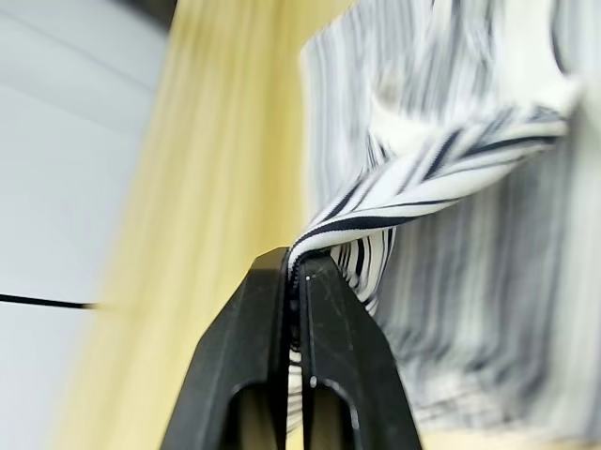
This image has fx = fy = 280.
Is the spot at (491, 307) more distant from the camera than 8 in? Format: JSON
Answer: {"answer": false}
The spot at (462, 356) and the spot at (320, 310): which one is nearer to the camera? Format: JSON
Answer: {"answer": "spot at (320, 310)"}
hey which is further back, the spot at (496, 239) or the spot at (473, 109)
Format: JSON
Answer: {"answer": "spot at (473, 109)"}
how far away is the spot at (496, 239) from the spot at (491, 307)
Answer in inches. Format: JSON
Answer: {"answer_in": 1.3}
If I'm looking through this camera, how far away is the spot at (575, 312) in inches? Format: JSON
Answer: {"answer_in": 4.4}
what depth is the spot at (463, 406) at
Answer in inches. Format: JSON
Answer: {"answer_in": 5.2}
